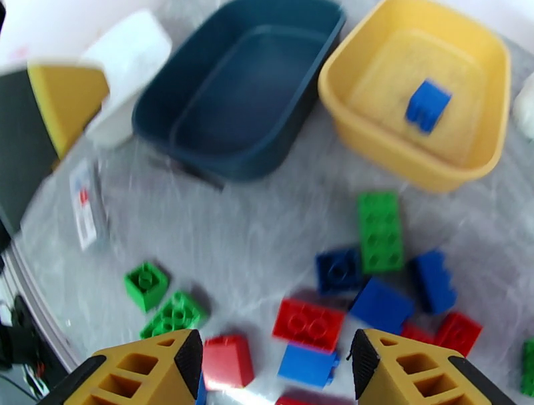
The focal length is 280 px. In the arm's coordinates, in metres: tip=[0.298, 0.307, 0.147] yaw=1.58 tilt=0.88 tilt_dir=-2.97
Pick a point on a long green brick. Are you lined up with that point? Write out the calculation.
Long green brick: pixel (379, 231)
Where the gripper would land if it went straight down: (307, 327)
Offset right in the image: about 0.059 m
Offset up in the image: about 0.069 m
Image right, in the arm's axes = (cos(yaw), sin(yaw)) = (cos(1.58), sin(1.58)) = (-0.009, 1.000)
Image up, in the arm's axes = (-sin(yaw), cos(yaw)) = (-1.000, -0.009)
Move = offset right * image right + offset up * image up = 0.059 * (-0.009, 1.000) + 0.069 * (-1.000, -0.009) = (-0.070, 0.058) m
Goal = tip + move = (0.298, 0.307) + (-0.070, 0.058) = (0.228, 0.365) m
Length of the move = sqrt((-0.070)^2 + 0.058^2) = 0.091 m
Lined up (within 0.02 m)? 0.091 >= 0.02, so no
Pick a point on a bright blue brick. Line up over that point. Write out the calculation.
Bright blue brick: pixel (307, 365)
Where the gripper would land if it went straight down: (307, 327)
Offset right in the image: about -0.001 m
Offset up in the image: about -0.031 m
Image right, in the arm's axes = (cos(yaw), sin(yaw)) = (cos(1.58), sin(1.58)) = (-0.009, 1.000)
Image up, in the arm's axes = (-sin(yaw), cos(yaw)) = (-1.000, -0.009)
Move = offset right * image right + offset up * image up = -0.001 * (-0.009, 1.000) + (-0.031) * (-1.000, -0.009) = (0.031, -0.001) m
Goal = tip + move = (0.298, 0.307) + (0.031, -0.001) = (0.329, 0.306) m
Length of the move = sqrt(0.031^2 + (-0.001)^2) = 0.031 m
Lined up already (within 0.02 m)? 0.031 >= 0.02, so no
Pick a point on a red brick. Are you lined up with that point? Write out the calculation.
Red brick: pixel (227, 360)
Where the gripper would land if it went straight down: (307, 327)
Offset right in the image: about -0.059 m
Offset up in the image: about -0.027 m
Image right, in the arm's axes = (cos(yaw), sin(yaw)) = (cos(1.58), sin(1.58)) = (-0.009, 1.000)
Image up, in the arm's axes = (-sin(yaw), cos(yaw)) = (-1.000, -0.009)
Move = offset right * image right + offset up * image up = -0.059 * (-0.009, 1.000) + (-0.027) * (-1.000, -0.009) = (0.028, -0.059) m
Goal = tip + move = (0.298, 0.307) + (0.028, -0.059) = (0.326, 0.248) m
Length of the move = sqrt(0.028^2 + (-0.059)^2) = 0.065 m
Lined up (within 0.02 m)? 0.065 >= 0.02, so no
